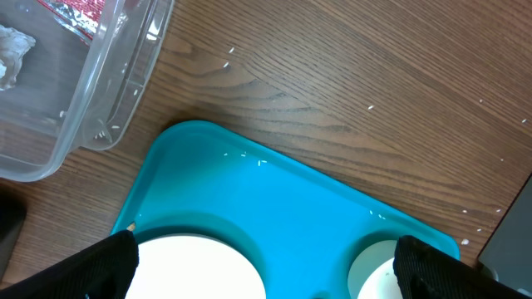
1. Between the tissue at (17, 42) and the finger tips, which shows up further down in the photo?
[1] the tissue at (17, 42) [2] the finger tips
2
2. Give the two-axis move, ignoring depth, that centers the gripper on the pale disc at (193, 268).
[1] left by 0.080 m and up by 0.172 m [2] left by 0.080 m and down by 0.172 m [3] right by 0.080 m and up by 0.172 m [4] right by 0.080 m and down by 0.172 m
2
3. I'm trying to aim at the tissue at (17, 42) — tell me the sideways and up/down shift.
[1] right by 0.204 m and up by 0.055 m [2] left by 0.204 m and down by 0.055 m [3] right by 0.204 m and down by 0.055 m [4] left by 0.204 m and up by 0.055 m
4
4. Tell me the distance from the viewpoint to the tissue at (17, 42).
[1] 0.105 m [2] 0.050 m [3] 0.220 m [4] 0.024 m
3
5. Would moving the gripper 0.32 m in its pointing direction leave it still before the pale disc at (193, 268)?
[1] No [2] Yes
1
